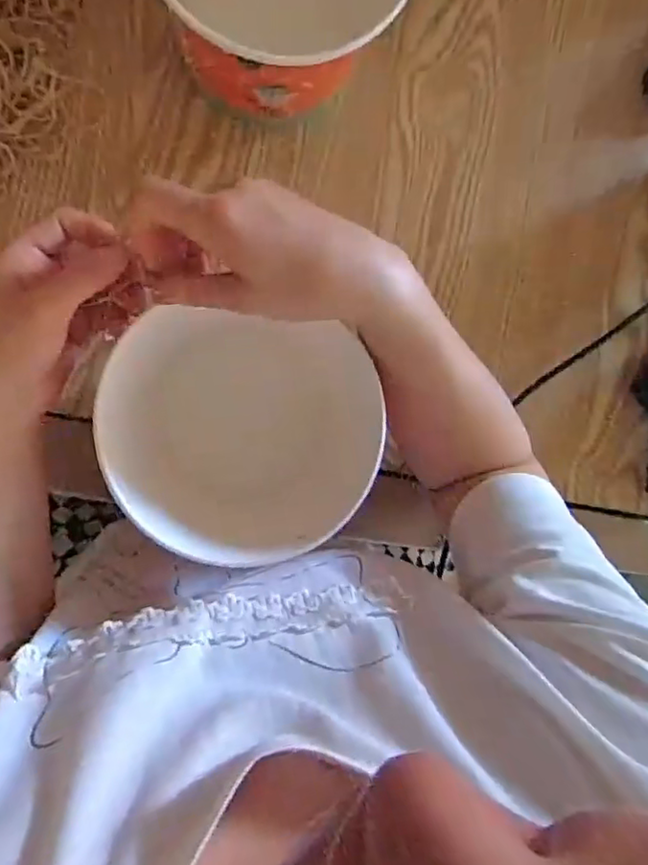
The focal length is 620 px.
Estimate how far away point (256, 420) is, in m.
0.357
